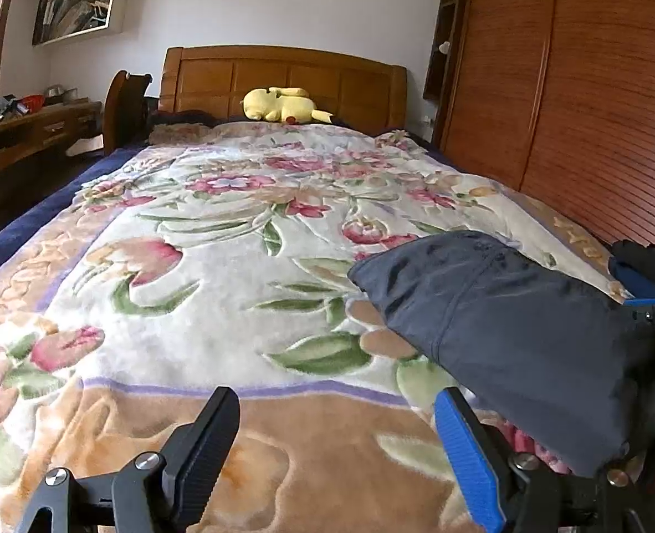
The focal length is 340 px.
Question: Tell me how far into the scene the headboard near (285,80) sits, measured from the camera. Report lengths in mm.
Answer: 1670 millimeters or so.

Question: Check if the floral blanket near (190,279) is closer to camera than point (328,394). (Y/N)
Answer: N

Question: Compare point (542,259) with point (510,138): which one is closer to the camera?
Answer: Point (542,259), by the look of it.

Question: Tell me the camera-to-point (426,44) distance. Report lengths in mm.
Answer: Close to 1773 millimeters.

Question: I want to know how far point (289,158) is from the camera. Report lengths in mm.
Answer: About 1108 millimeters.

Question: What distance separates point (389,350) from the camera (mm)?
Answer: Approximately 309 millimeters.

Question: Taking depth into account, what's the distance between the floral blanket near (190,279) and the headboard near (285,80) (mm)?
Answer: 1661 millimeters

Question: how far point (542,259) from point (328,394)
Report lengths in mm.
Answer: I'd say 586 millimeters.

